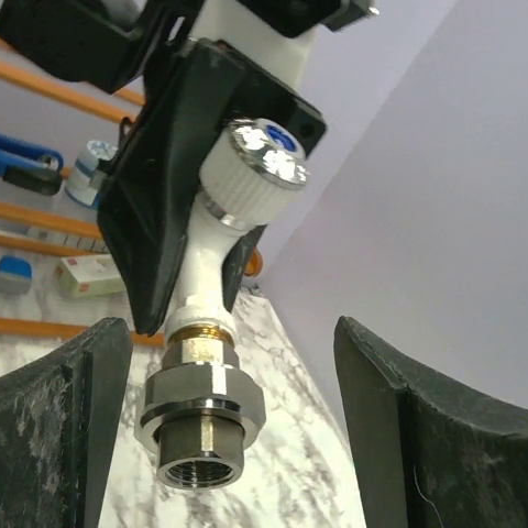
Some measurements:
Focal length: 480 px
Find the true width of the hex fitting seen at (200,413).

Approximately 3.8 cm.

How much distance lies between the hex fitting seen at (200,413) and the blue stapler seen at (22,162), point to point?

Approximately 52.2 cm.

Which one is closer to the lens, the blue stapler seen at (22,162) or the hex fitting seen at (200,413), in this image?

The hex fitting.

